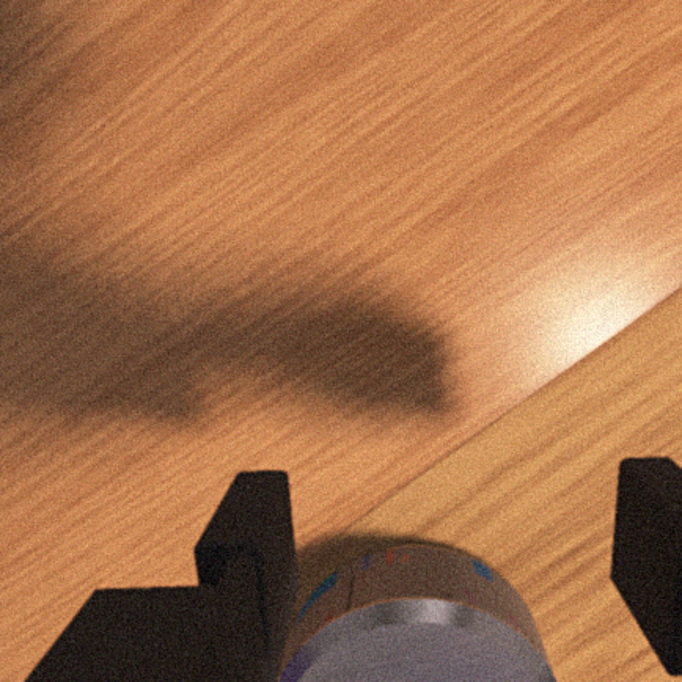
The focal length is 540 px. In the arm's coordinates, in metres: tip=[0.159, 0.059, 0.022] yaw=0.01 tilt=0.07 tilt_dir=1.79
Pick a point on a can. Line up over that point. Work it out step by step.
Can: pixel (415, 649)
Spot straight below the gripper: (431, 414)
Error right in the picture ~ -0.008 m
Error up in the picture ~ -0.055 m
Picture right, in the arm's axes = (cos(yaw), sin(yaw)) = (cos(0.01), sin(0.01)) = (1.000, 0.010)
Picture up, in the arm's axes = (-sin(yaw), cos(yaw)) = (-0.010, 1.000)
Move = error right * picture right + error up * picture up = -0.008 * (1.000, 0.010) + (-0.055) * (-0.010, 1.000) = (-0.007, -0.055) m
Goal = tip + move = (0.159, 0.059) + (-0.007, -0.055) = (0.152, 0.004) m
Length of the move = sqrt((-0.007)**2 + (-0.055)**2) = 0.055 m
Lined up already (within 0.02 m)? 0.055 >= 0.02, so no
